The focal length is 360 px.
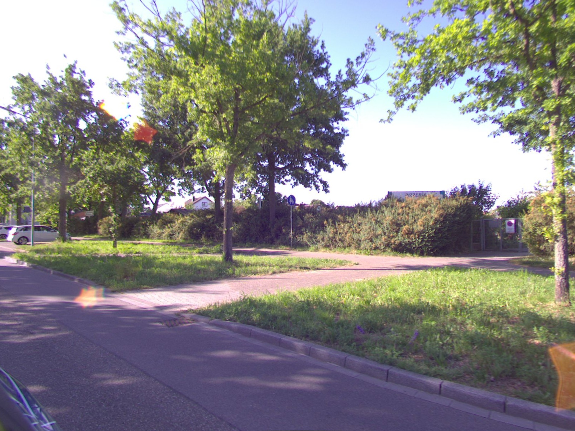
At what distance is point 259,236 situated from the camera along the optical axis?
2250 cm

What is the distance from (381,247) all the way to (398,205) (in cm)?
248

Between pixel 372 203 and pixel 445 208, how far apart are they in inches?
148

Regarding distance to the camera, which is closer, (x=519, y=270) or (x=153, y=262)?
(x=519, y=270)

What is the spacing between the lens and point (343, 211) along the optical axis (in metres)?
20.8

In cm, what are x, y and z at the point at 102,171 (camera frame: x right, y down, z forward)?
(-882, -204, 1761)

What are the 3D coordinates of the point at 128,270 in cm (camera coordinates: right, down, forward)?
(-444, 149, 1025)

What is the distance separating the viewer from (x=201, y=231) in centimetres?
2789

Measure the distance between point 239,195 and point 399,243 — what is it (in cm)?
1699

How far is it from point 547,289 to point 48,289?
36.3ft

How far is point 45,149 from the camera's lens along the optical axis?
77.5 ft

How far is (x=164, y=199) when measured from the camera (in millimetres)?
36688

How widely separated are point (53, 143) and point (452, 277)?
98.9ft

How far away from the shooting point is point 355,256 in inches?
636

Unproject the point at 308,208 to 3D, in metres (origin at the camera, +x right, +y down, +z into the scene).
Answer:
(1.34, -0.41, 22.39)

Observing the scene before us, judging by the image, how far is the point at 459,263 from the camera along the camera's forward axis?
1301 centimetres

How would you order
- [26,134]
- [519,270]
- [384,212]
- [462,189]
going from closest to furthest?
[519,270] → [384,212] → [462,189] → [26,134]

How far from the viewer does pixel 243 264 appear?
12.1m

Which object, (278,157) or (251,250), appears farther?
(278,157)

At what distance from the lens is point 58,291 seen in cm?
863

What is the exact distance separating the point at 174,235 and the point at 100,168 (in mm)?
12625

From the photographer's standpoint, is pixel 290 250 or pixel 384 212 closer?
pixel 384 212

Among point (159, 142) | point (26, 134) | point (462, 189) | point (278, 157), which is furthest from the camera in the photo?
point (26, 134)
